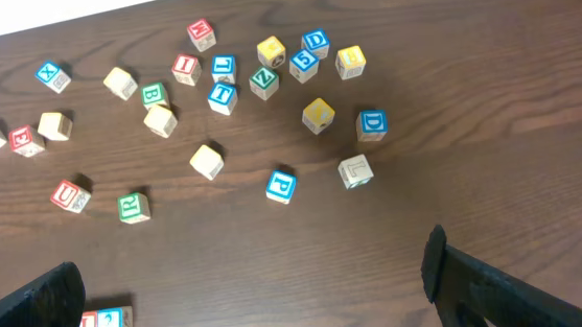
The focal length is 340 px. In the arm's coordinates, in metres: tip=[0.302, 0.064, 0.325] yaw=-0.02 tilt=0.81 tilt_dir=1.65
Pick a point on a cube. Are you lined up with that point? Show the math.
Cube: pixel (69, 197)
Spot straight below the gripper: (276, 292)
Gap right in the picture ≈ -0.262 m
Gap up in the picture ≈ 0.112 m
Picture right, in the arm's axes = (cos(yaw), sin(yaw)) = (cos(-0.02), sin(-0.02)) = (1.000, -0.020)
Picture up, in the arm's axes = (-sin(yaw), cos(yaw)) = (0.020, 1.000)
Move = gap right × picture right + gap up × picture up = -0.262 × (1.000, -0.020) + 0.112 × (0.020, 1.000) = (-0.260, 0.117) m
Target = tip + move = (0.302, 0.064) + (-0.260, 0.117) = (0.042, 0.181) m
Distance to move = √((-0.260)² + 0.117²) = 0.285 m
Lined up (within 0.02 m)? 0.285 ≥ 0.02, so no
